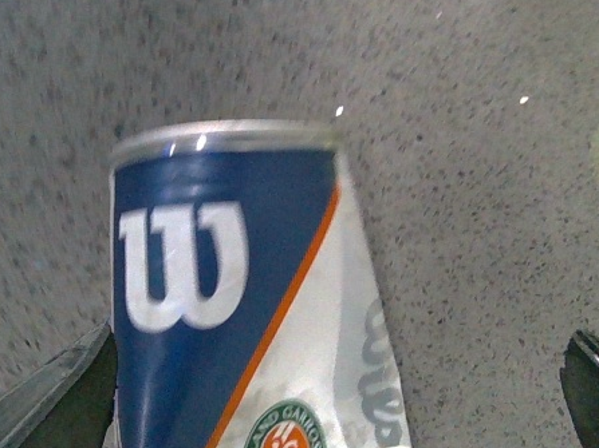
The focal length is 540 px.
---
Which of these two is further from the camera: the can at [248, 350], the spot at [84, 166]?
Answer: spot at [84, 166]
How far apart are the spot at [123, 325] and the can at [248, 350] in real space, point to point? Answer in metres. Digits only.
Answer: 0.031
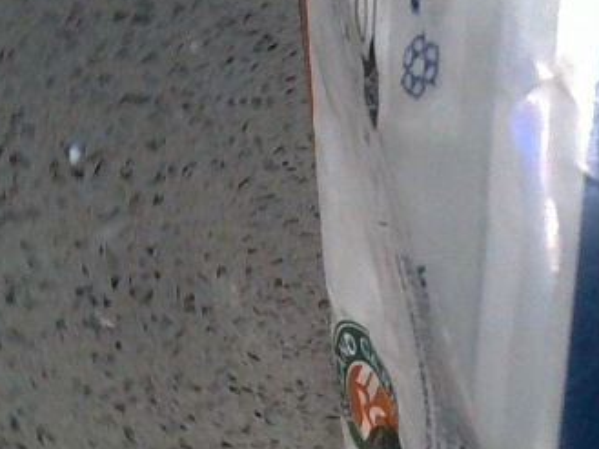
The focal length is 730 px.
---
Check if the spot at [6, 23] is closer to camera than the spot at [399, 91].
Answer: nope
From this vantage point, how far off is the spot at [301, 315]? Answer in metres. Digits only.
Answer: 0.146
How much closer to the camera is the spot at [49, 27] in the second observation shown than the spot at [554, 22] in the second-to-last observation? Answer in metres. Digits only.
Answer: 0.125
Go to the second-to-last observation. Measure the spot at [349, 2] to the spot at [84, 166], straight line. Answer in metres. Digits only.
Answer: 0.127
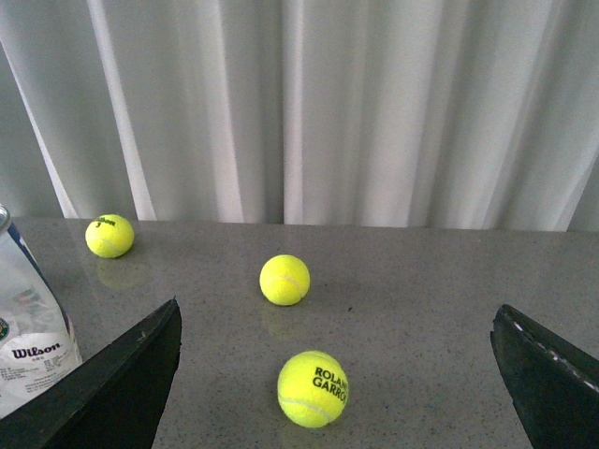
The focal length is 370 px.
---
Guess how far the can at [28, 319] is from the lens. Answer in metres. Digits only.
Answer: 0.279
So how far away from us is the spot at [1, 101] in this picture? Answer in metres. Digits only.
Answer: 0.606
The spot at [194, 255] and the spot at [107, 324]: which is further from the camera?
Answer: spot at [194, 255]
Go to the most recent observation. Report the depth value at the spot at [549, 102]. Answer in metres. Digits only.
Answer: 0.616
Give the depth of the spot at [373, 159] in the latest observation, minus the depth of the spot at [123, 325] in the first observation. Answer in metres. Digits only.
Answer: 0.539
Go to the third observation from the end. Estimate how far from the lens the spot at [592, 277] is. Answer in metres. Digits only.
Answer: 0.241
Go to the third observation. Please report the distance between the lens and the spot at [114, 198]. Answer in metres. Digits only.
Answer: 0.719
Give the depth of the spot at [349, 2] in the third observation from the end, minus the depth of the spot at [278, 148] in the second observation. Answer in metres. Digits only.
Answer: 0.076
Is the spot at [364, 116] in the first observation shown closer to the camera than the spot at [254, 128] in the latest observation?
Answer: yep
